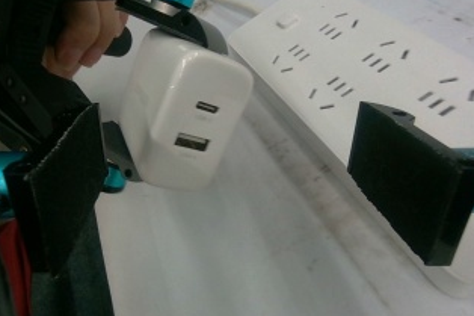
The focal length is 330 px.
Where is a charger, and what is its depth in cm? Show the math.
Location: (184, 118)
Edge pixels: (151, 184), (204, 48)
Apparent size = √((204 - 151)² + (184 - 48)²) = 146 px
Actual size ≈ 5.2 cm
Depth = focal length × actual size / apparent size = 330 × 5.2 / 146 = 11.8 cm
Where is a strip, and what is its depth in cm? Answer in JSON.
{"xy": [372, 73], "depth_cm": 18.7}
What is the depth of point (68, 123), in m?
0.090
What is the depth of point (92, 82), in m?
0.357
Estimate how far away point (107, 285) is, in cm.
22.7
